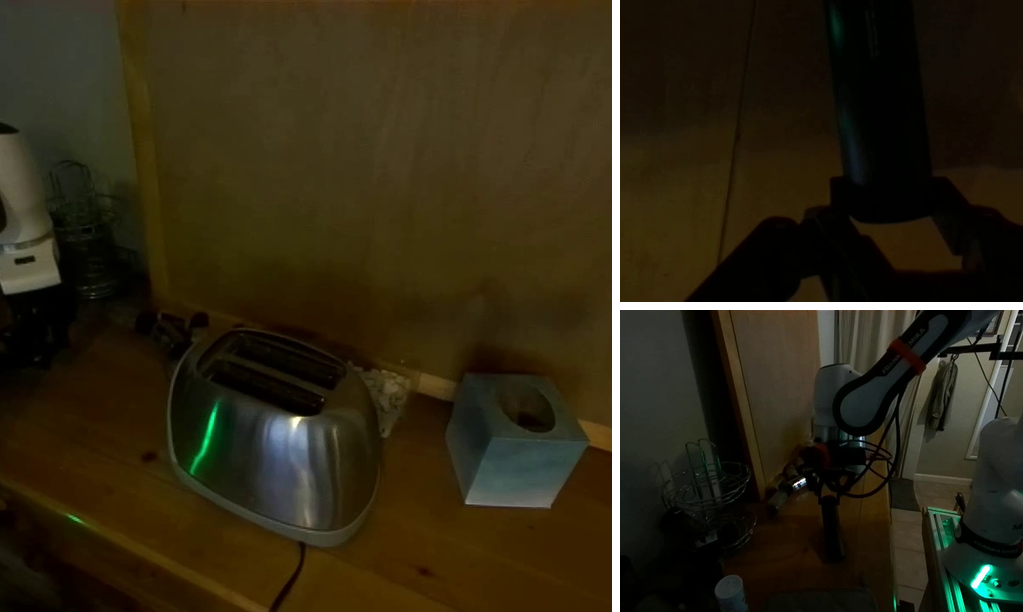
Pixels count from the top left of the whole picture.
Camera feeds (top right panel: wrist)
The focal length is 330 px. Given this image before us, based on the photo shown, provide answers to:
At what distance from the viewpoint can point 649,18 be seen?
18.2cm

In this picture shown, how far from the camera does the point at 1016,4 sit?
178 millimetres

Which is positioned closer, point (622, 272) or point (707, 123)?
point (707, 123)

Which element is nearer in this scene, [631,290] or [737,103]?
[737,103]

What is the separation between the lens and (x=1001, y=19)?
180 millimetres

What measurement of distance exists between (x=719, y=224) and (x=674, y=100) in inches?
3.23

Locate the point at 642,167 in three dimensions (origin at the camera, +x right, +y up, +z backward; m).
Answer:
(-0.108, -0.010, -0.205)

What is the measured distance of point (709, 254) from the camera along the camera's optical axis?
0.728 feet

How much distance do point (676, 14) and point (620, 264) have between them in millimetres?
164

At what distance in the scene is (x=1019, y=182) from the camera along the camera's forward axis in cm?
20.7

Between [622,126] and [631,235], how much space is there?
72 mm

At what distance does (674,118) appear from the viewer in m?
0.196

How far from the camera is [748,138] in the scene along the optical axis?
0.654 feet

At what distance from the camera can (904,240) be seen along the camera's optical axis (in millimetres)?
219

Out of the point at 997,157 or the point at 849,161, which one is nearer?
the point at 849,161

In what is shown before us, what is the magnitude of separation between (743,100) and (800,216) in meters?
0.081

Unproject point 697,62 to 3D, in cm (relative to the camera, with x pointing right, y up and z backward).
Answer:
(-6.9, 4.9, -18.7)

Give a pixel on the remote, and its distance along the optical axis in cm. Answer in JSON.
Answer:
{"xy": [878, 103], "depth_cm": 14.9}
